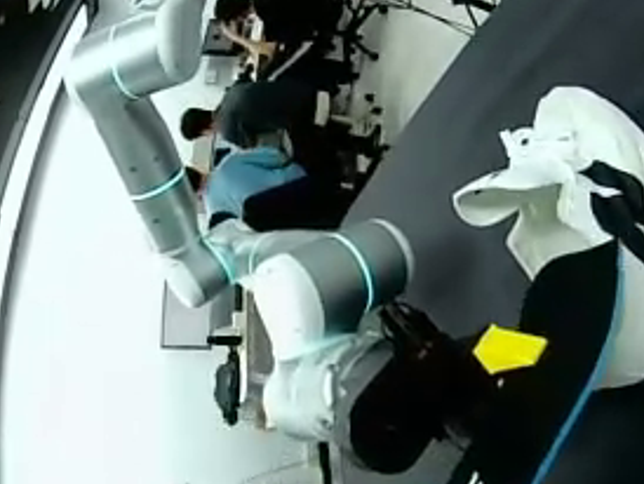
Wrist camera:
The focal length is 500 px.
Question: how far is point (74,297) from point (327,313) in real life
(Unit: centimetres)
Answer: 328.5 cm.

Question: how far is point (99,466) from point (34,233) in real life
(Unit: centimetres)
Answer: 180.4 cm.

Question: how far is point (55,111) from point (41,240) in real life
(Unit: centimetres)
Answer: 129.9 cm.

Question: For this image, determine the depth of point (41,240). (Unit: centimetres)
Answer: 338.4 cm.

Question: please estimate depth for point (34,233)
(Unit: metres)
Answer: 3.390 m.

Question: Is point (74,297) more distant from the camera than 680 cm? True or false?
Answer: False.

